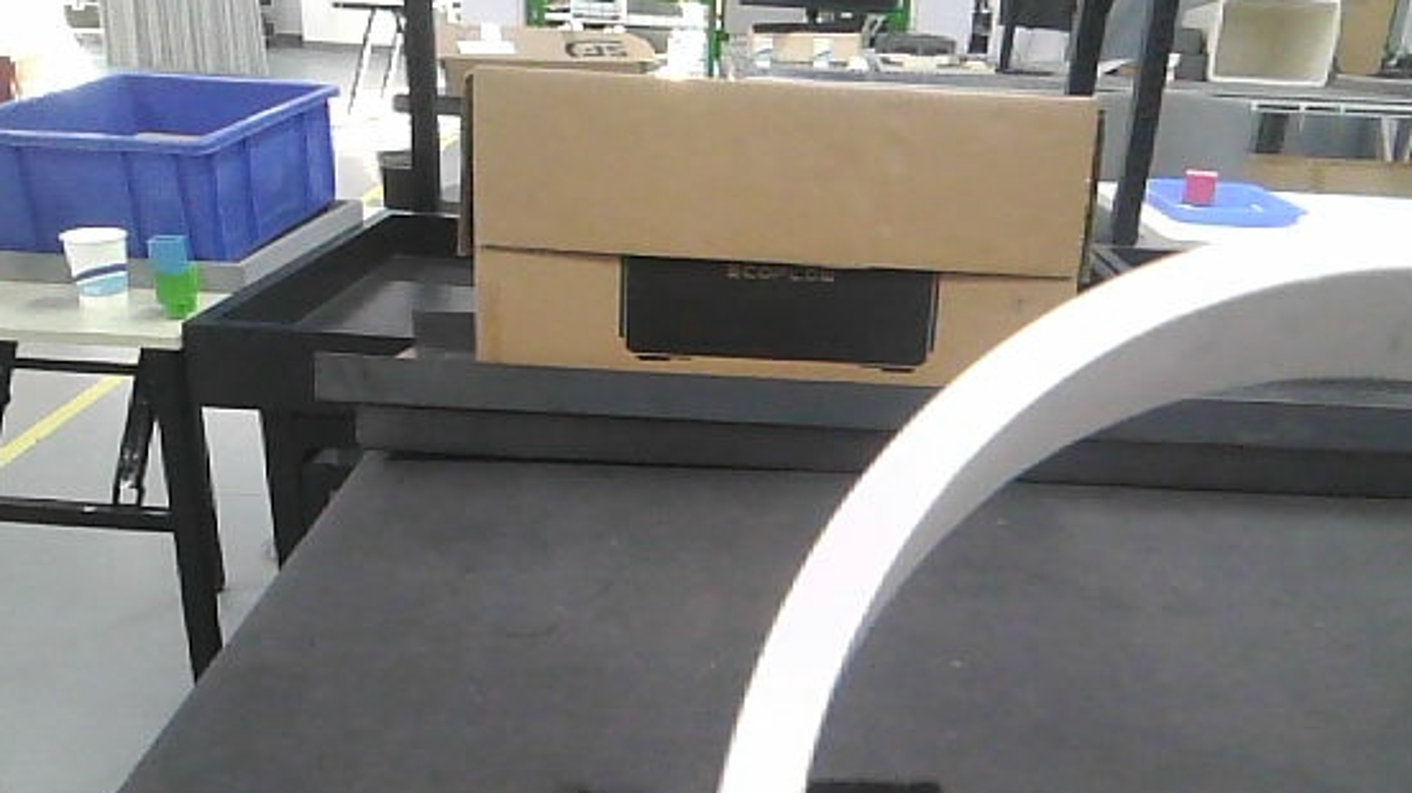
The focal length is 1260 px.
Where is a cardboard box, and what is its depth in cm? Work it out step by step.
Location: (681, 226)
Edges: (477, 214), (1083, 244)
Span in the image = √((1083 - 477)² + (244 - 214)²) = 607 px
Real span ≈ 44.9 cm
Depth = focal length · real span / span in the image = 1260 · 44.9 / 607 = 93.2 cm
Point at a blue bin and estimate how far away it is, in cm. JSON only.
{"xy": [221, 162], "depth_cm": 148.0}
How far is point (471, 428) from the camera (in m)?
0.970
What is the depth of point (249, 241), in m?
1.553
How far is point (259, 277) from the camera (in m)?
1.556
